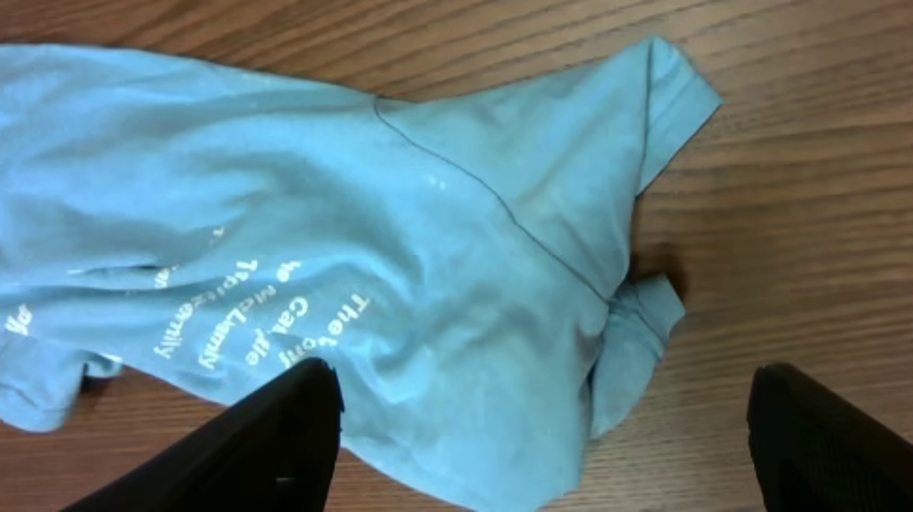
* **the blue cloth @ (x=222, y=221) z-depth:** 28.1 centimeters
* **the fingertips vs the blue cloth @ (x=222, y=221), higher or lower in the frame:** lower
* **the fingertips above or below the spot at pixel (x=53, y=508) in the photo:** above
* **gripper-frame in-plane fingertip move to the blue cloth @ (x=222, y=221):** left 14.9 centimeters; down 6.8 centimeters
